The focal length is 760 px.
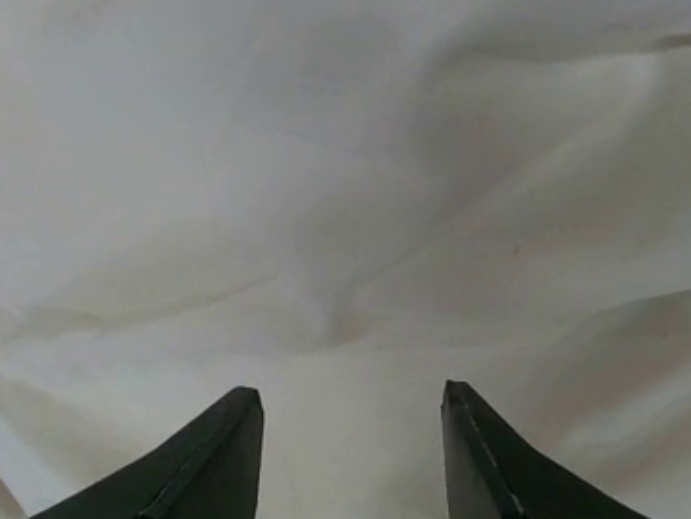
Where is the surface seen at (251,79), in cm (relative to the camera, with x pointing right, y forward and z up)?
(-2.5, 20.8, 4.8)

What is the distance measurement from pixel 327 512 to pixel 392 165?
4.67 inches

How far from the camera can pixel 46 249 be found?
0.840 ft

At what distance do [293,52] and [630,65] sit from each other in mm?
84

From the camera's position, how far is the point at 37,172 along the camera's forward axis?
9.76 inches

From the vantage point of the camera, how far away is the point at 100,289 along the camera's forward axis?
0.25m

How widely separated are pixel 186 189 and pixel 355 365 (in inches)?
2.84

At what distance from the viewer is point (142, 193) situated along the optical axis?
0.23 meters

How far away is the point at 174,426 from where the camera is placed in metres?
0.26

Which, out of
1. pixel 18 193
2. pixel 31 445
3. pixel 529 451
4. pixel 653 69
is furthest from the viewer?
pixel 31 445

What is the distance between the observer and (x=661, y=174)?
6.81 inches

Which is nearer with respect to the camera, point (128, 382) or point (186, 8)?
point (186, 8)

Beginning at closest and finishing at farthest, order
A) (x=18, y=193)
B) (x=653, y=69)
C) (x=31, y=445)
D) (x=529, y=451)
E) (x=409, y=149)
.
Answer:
1. (x=529, y=451)
2. (x=653, y=69)
3. (x=409, y=149)
4. (x=18, y=193)
5. (x=31, y=445)

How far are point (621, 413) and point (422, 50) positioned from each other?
10.6cm

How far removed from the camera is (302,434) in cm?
23.8

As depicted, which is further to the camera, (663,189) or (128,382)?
(128,382)

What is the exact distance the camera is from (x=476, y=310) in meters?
0.20

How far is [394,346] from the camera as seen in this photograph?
0.21 m

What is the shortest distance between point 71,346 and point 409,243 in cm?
13.5

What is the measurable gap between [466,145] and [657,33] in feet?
0.17

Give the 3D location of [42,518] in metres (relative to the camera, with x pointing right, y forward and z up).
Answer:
(-0.035, 0.086, -0.030)

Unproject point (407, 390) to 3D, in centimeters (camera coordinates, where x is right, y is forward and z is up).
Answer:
(1.8, 21.8, -3.8)

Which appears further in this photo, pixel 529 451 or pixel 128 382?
pixel 128 382
